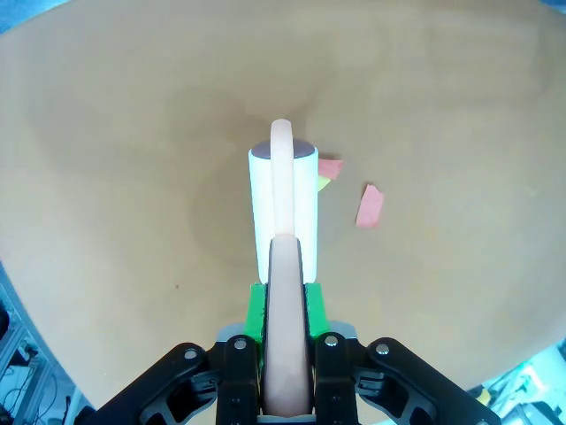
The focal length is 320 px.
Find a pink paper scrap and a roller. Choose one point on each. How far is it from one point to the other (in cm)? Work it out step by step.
Pink paper scrap: at (370, 206), depth: about 26.4 cm
Roller: at (283, 204), depth: about 16.4 cm
Gap across the image: about 7.4 cm
Depth gap = 26.4 - 16.4 = 10.0 cm
Distance = sqrt(gap across the image^2 + depth gap^2) = sqrt(7.4^2 + 10.0^2) = 12.4 cm
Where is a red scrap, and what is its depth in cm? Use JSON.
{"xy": [329, 167], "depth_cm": 24.5}
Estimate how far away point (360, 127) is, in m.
0.236
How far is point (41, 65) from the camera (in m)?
0.177
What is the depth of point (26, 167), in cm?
20.6
